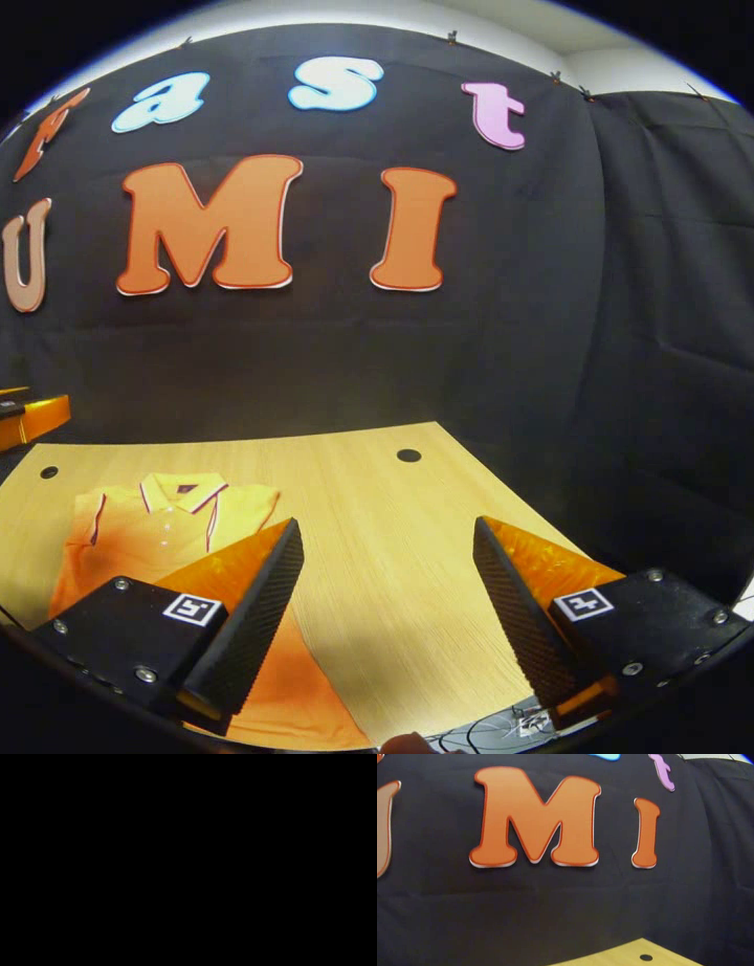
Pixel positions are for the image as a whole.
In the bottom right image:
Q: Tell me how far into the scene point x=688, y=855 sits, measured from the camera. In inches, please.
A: 36.8 in
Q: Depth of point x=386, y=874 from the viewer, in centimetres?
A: 30.7 cm
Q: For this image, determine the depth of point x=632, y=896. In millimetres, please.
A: 728 mm
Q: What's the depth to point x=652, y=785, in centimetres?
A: 73.8 cm
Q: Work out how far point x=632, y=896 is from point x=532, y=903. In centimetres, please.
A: 44.0 cm
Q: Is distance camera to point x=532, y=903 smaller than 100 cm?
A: yes
